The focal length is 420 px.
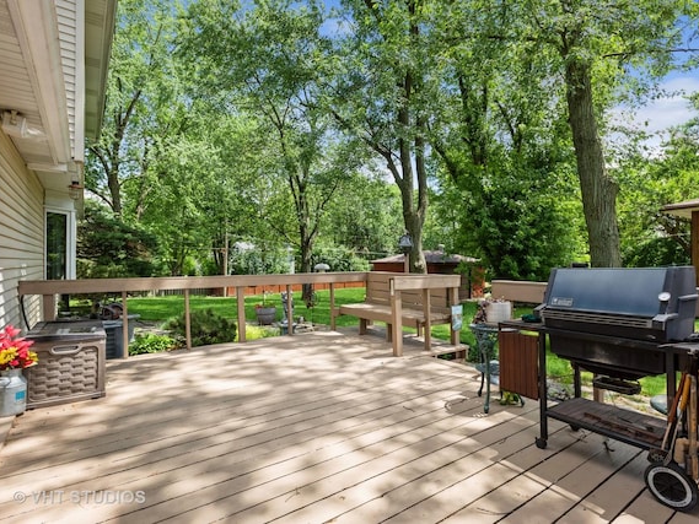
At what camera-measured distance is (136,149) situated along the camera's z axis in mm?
16599

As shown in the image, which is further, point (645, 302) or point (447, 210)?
point (447, 210)

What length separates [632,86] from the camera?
29.9 feet

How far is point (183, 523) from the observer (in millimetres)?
1786

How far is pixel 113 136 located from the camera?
607 inches

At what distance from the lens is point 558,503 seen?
6.15 feet

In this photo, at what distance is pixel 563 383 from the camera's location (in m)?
4.24

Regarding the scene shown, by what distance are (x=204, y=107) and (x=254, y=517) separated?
1346cm

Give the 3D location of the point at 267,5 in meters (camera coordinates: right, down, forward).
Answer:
(-2.09, -6.57, 10.70)

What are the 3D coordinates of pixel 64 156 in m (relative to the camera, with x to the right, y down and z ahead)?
(-3.09, -1.15, 4.62)

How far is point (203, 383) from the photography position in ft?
12.7

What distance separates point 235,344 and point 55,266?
4.47m

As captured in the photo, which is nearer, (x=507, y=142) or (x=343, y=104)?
(x=343, y=104)

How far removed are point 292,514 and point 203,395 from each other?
196 centimetres

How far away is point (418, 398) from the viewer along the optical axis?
3.36 meters

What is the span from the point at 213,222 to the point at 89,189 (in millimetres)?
4515

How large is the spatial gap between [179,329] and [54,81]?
4.65m

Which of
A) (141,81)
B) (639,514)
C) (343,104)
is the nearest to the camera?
(639,514)

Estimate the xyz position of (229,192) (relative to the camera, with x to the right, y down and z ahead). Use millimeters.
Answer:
(-4624, -2703, 16204)

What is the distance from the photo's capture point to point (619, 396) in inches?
140

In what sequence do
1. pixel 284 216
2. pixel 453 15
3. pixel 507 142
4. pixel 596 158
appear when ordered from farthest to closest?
1. pixel 284 216
2. pixel 507 142
3. pixel 453 15
4. pixel 596 158

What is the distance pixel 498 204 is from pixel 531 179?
1094mm

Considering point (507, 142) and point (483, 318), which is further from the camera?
point (507, 142)
